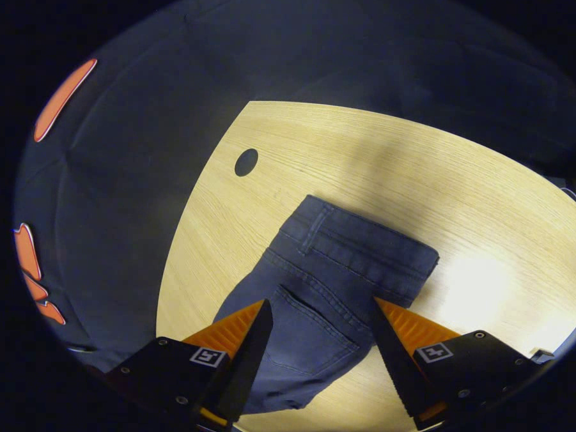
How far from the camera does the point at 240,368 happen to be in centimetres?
6.7

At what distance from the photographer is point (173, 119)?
302 mm

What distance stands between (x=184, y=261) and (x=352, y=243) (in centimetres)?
37.3

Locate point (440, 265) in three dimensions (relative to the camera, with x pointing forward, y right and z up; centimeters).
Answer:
(13.9, 13.3, -5.0)

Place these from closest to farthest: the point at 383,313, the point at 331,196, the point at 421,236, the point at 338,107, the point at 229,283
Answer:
the point at 383,313, the point at 421,236, the point at 331,196, the point at 338,107, the point at 229,283

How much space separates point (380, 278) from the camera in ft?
0.54

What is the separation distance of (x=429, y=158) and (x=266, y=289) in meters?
0.25

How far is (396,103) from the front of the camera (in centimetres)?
43.9

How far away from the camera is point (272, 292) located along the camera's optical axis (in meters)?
0.23

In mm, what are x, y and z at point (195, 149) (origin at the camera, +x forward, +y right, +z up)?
(387, -200, 159)

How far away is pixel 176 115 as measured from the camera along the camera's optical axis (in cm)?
30.3

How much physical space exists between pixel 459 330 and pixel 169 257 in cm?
57.7

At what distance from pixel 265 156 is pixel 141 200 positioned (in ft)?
0.90

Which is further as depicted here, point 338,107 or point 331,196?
point 338,107

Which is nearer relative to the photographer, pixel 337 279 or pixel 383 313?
pixel 383 313

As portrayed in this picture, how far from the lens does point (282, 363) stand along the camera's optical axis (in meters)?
0.19

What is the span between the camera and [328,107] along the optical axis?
0.888ft

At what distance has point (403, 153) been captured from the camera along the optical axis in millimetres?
185

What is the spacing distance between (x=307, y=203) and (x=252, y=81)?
1.220 feet

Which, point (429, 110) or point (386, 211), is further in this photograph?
point (429, 110)

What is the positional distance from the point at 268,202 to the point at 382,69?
1.552ft

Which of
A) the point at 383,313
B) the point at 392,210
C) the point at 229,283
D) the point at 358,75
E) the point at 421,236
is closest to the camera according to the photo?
the point at 383,313

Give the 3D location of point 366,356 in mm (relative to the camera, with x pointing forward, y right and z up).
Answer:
(150, 74, -163)
